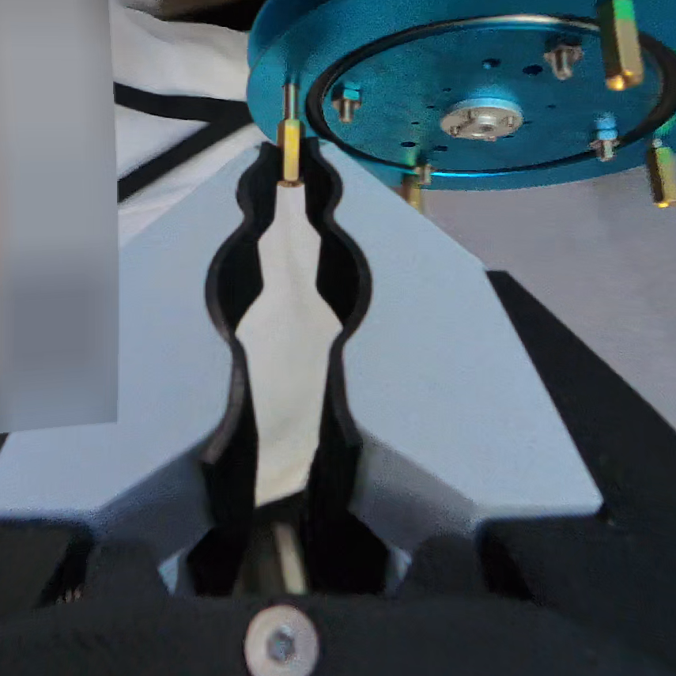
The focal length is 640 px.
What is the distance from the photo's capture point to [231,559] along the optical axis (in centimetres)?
39.6

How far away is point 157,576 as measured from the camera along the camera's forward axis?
0.063 metres

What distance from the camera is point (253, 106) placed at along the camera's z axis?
15.9cm

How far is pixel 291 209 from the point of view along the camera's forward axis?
40.1 cm

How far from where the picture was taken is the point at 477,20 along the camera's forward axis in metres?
0.116

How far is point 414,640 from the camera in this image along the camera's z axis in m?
0.058

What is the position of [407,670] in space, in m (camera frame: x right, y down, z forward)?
(0.005, 0.024, 0.056)

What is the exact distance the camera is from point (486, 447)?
0.076 m

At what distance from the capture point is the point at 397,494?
74mm

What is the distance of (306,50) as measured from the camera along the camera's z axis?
13.0 centimetres
